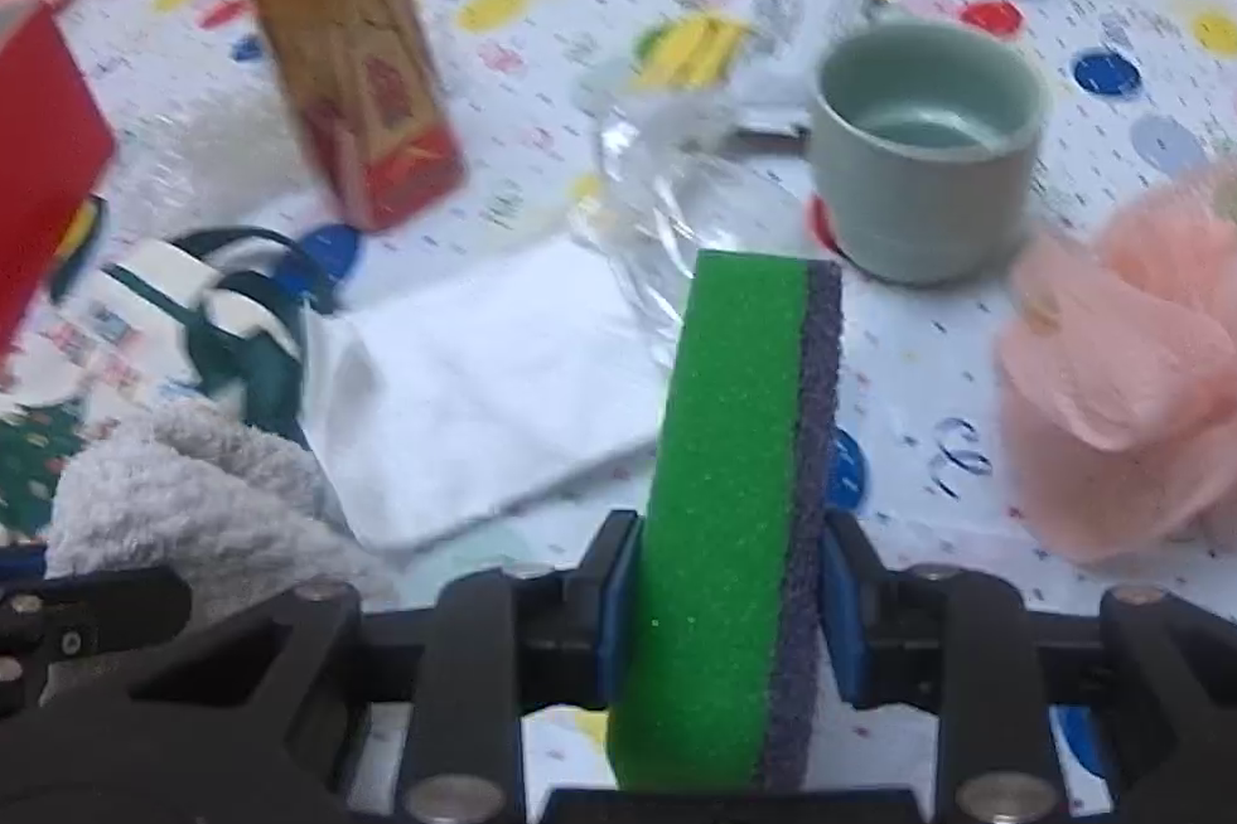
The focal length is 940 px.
<question>If the green sponge got shoved away from the pale green cup, would it move to the right from the camera's view?</question>
<answer>No</answer>
<question>If I poke the left side of the pale green cup, as seen in the image, does it move closer to the green sponge?</question>
<answer>No</answer>
<question>To focus on the green sponge instead of the pale green cup, should a photographer set the lens farther or nearer?</question>
<answer>Nearer</answer>
<question>Assuming they are the same real size, which would fill more of this camera's frame, the green sponge or the pale green cup?</question>
<answer>The green sponge</answer>
